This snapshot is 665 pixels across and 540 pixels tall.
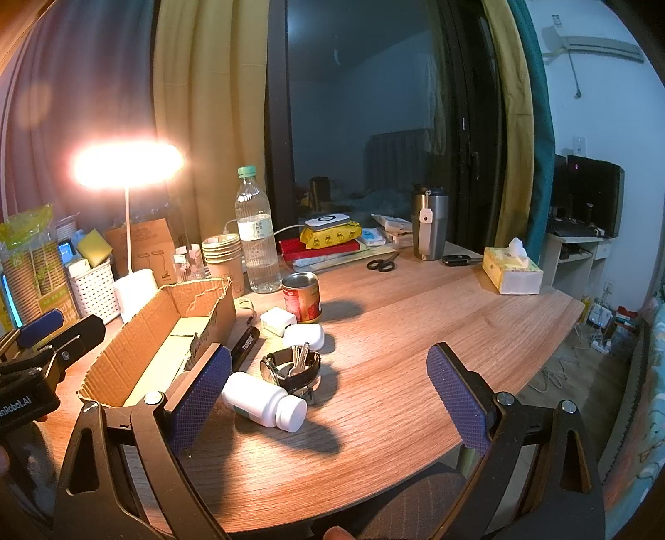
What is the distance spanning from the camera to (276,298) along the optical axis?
0.459 m

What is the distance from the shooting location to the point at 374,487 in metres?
0.148

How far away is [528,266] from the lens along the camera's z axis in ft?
1.174

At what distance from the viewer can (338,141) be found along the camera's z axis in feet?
2.409

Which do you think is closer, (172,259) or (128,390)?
(128,390)

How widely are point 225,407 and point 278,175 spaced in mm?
595

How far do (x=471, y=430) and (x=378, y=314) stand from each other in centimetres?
32.5

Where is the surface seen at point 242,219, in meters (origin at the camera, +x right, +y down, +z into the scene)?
(-0.150, -0.090, 0.421)

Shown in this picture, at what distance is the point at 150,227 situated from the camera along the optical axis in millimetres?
406

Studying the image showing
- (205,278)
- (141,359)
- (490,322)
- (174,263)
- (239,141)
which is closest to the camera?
(141,359)

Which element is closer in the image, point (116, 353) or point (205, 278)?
point (116, 353)

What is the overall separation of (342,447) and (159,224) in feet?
1.551

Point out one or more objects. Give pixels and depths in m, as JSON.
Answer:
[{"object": "black pen", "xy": [245, 344], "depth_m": 0.311}, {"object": "white bottle", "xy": [263, 400], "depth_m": 0.201}]

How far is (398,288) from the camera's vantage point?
0.454 metres

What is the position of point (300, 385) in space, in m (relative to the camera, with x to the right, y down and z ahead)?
(-0.030, 0.119, 0.249)

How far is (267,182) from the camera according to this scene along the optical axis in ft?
2.151

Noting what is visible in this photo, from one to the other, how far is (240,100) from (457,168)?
96.8cm

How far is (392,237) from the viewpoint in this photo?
0.644 meters
